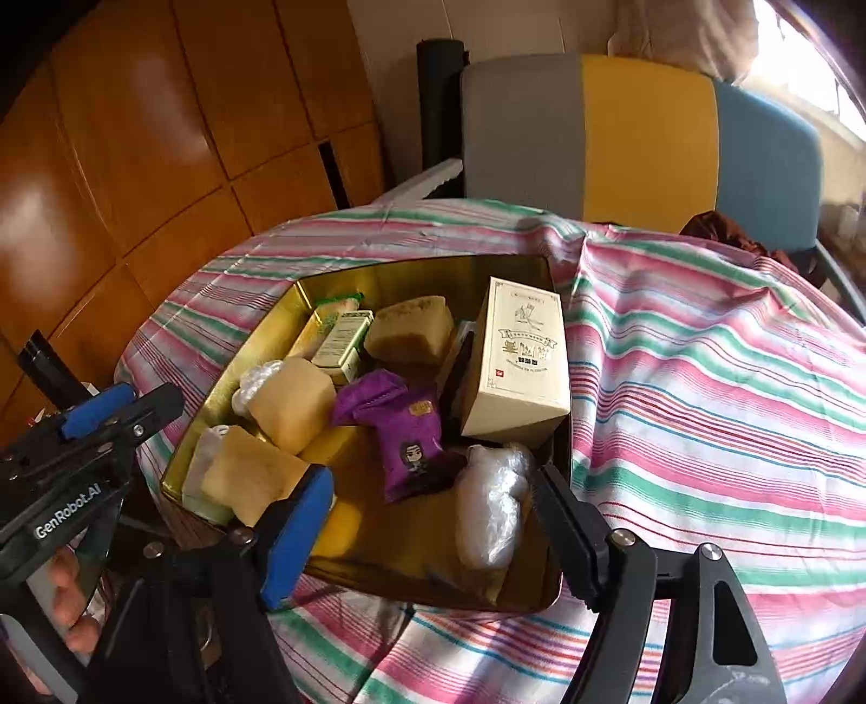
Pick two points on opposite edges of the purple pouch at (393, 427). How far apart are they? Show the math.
Actual size ≈ 8.9 cm
Opposite edges: (372, 370), (418, 495)
Apparent size = √((418 − 372)² + (495 − 370)²) = 133 px
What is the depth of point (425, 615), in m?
0.15
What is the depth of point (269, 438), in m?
0.22
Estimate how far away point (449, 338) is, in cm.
27.6
